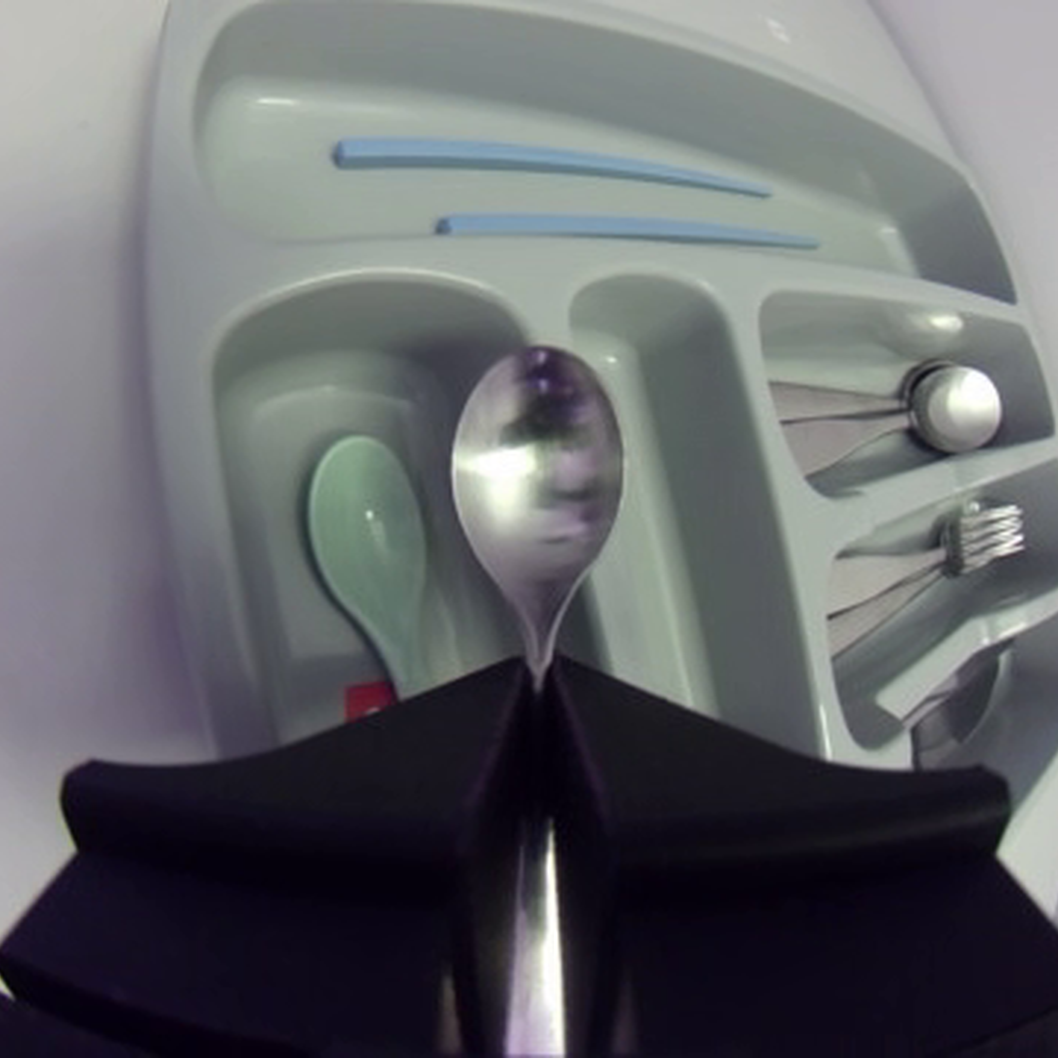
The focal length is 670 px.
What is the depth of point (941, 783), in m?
0.040
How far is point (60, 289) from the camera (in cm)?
11.1
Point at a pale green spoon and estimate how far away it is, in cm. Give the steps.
Pixel: (371, 545)
Edges: (365, 436), (365, 636)
Span in the image = 636 − 436 = 200 px
Actual span ≈ 4.0 cm
Depth = focal length × actual span / span in the image = 670 × 4.0 / 200 = 13.4 cm
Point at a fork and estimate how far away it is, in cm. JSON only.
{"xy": [983, 536], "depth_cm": 26.3}
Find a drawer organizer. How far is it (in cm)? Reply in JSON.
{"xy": [195, 295], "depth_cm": 9.6}
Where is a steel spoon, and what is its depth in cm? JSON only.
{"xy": [539, 474], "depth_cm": 10.2}
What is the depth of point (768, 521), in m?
0.142
